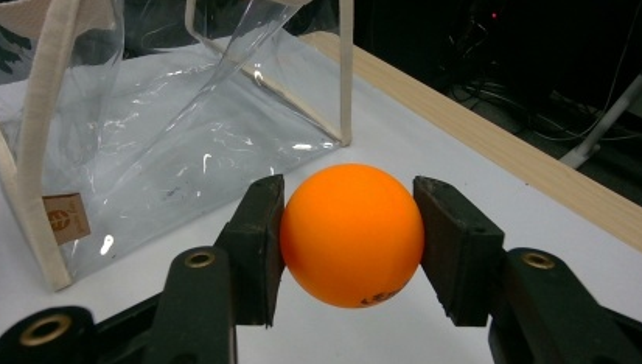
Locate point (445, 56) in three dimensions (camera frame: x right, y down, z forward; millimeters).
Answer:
(580, -583, 1571)

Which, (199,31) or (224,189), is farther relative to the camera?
(199,31)

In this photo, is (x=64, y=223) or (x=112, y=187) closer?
(x=64, y=223)

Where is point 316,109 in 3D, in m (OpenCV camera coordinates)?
(-0.005, -0.076, 0.358)

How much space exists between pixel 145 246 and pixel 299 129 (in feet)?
0.572

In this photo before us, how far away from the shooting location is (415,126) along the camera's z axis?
0.359m

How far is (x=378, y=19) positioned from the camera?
1494 mm

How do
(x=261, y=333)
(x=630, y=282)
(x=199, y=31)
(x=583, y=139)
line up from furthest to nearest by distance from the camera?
1. (x=583, y=139)
2. (x=199, y=31)
3. (x=630, y=282)
4. (x=261, y=333)

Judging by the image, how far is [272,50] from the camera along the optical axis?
0.458 m

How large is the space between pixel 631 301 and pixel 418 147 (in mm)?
195

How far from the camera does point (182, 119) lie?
33.5 centimetres

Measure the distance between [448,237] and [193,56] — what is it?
41.9 centimetres

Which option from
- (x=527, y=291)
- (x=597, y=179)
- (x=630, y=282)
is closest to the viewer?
(x=527, y=291)

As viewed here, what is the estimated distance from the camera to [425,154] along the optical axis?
0.326 m

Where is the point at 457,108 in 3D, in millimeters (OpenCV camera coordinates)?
(177, -95, 436)

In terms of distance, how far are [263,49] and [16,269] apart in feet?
1.178

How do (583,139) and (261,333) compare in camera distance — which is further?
(583,139)

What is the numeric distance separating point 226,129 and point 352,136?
4.86 inches

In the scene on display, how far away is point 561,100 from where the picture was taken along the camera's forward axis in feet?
5.427

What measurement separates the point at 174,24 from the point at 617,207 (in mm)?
494

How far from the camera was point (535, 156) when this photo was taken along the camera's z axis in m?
0.375

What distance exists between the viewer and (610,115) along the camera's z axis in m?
1.263

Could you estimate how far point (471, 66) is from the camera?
5.756 ft
